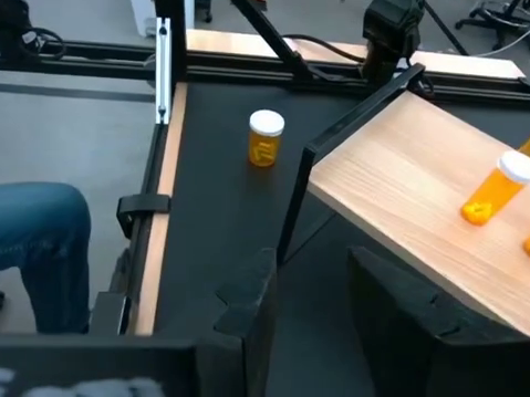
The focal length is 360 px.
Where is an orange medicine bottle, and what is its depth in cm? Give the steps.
Position in the image: (516, 170)
Opposite edges: (466, 219), (528, 157)
Apparent size = √((528 - 466)² + (219 - 157)²) = 88 px
Actual size ≈ 6.3 cm
Distance = focal length × actual size / apparent size = 360 × 6.3 / 88 = 25.8 cm
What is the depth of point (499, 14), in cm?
294.2
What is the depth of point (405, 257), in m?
0.27
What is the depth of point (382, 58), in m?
0.61
